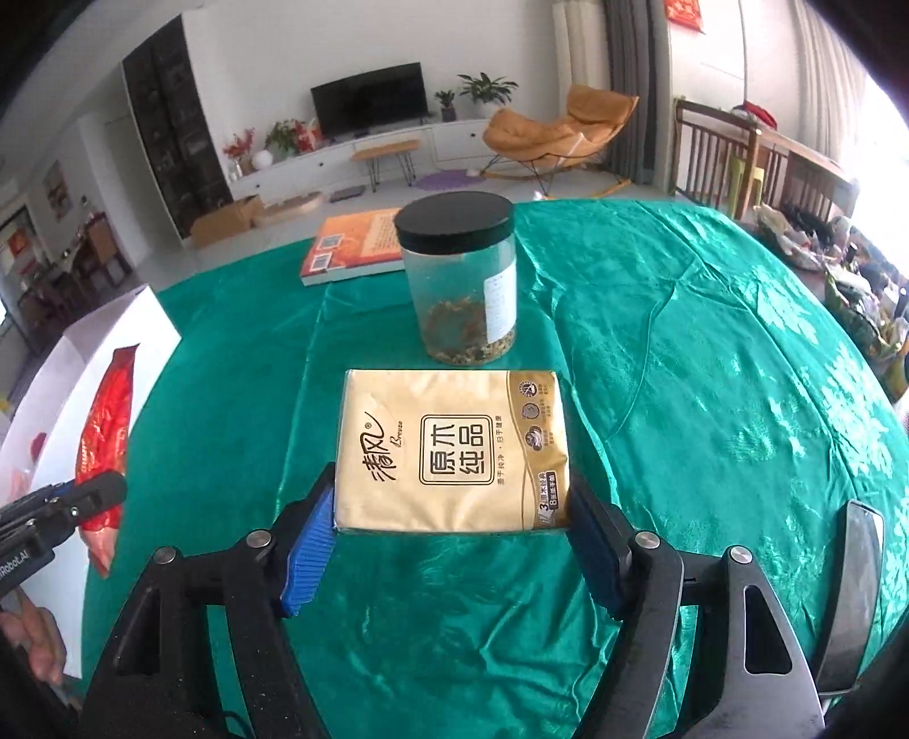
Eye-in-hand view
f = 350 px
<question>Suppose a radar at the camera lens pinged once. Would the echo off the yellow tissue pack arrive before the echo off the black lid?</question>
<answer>yes</answer>
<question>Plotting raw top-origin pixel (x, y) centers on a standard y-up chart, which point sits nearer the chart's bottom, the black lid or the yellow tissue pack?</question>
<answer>the black lid</answer>
